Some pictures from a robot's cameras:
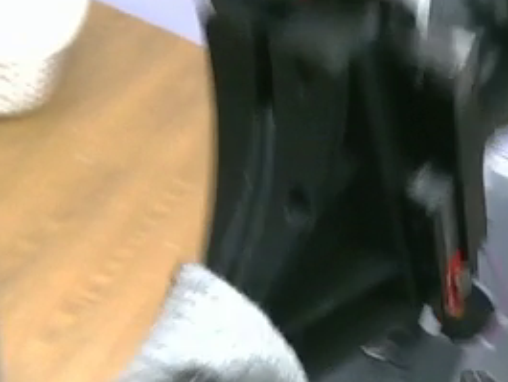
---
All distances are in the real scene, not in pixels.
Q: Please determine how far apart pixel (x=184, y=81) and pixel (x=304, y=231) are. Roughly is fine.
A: around 75 cm
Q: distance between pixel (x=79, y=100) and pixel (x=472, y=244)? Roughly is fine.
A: around 70 cm
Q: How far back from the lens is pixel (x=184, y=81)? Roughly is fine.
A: around 92 cm
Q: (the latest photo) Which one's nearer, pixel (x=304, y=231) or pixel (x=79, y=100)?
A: pixel (x=304, y=231)
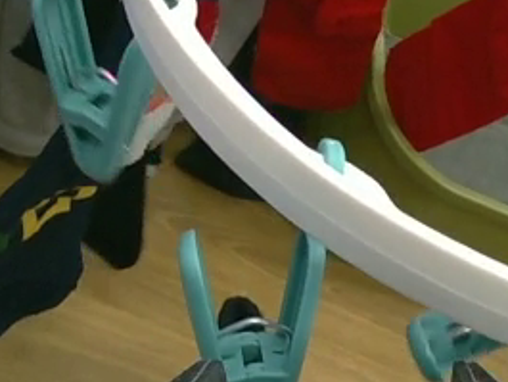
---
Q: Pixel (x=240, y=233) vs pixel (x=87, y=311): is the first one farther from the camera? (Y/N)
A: Y
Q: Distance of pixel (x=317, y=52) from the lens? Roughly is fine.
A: around 50 cm
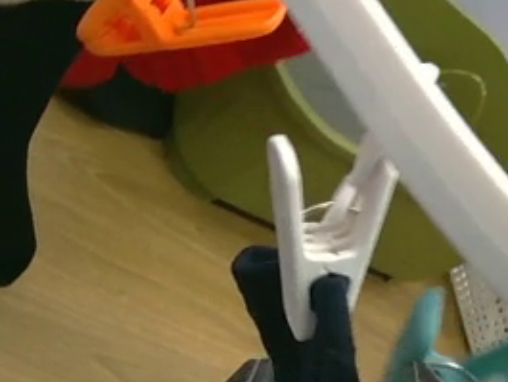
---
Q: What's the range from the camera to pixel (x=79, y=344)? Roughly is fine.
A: around 55 cm
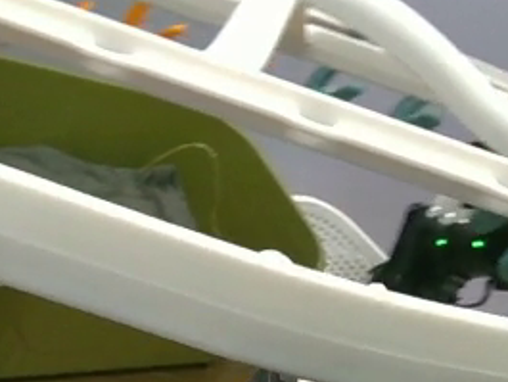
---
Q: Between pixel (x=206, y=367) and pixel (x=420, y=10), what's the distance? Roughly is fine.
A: around 50 cm
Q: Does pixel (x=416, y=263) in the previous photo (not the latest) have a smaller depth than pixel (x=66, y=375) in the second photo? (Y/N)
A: N
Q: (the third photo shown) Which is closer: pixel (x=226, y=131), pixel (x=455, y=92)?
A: pixel (x=226, y=131)
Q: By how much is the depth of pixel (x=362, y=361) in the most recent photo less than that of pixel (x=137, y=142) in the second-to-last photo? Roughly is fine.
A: 55 cm
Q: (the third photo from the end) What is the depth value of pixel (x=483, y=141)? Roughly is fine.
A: around 72 cm
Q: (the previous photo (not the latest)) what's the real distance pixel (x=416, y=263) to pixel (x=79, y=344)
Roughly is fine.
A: around 36 cm
